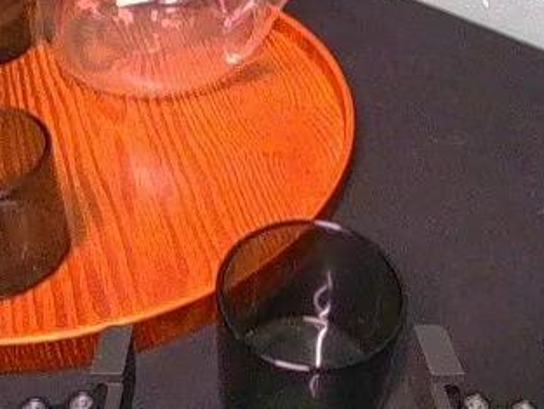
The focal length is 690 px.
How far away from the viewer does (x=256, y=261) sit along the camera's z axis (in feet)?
0.87

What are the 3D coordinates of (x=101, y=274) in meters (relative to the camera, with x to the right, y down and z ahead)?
(-0.078, 0.031, 0.313)

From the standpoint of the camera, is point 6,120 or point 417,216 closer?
point 6,120

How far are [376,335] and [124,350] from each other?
12.8 centimetres

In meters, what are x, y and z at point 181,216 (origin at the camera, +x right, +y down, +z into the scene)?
(-0.045, 0.006, 0.341)

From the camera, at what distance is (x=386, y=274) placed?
0.837 feet

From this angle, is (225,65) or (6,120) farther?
(225,65)

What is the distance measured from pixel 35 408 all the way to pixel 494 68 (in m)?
0.38

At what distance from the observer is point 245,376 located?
23.6 centimetres

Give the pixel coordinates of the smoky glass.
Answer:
(311, 321)

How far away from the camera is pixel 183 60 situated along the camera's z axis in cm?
38.8

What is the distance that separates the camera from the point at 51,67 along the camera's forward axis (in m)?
0.44

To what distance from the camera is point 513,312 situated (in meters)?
0.31

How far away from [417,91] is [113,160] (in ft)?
0.64

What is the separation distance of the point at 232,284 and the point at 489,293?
0.13 m

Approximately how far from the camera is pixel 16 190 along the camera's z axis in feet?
0.88

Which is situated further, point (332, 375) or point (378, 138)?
point (378, 138)

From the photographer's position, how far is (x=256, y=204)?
349 mm
